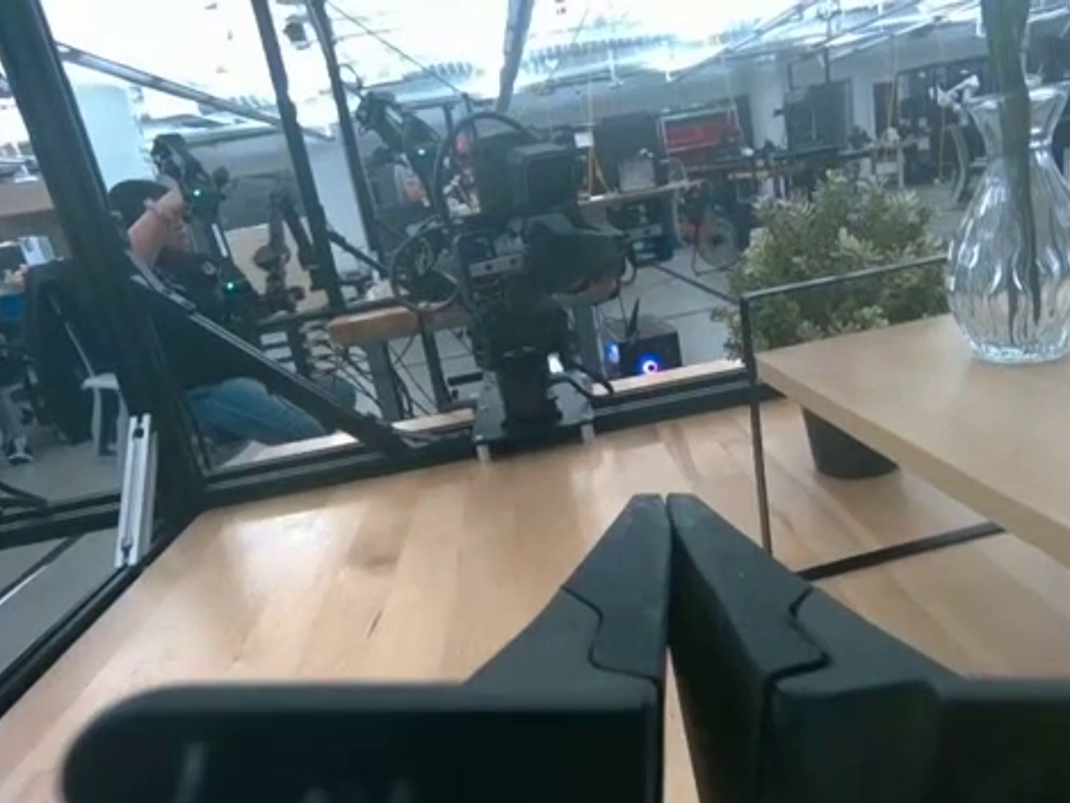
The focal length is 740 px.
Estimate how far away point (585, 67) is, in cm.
391.4
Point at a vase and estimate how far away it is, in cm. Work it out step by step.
Position in the image: (1023, 272)
Edge pixels: (1022, 126), (1022, 361)
Size in the image = 361 − 126 = 235 px
Actual size ≈ 9.7 cm
Distance = focal length × actual size / size in the image = 740 × 9.7 / 235 = 30.5 cm
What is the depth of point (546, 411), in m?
0.759
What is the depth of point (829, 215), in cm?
50.7
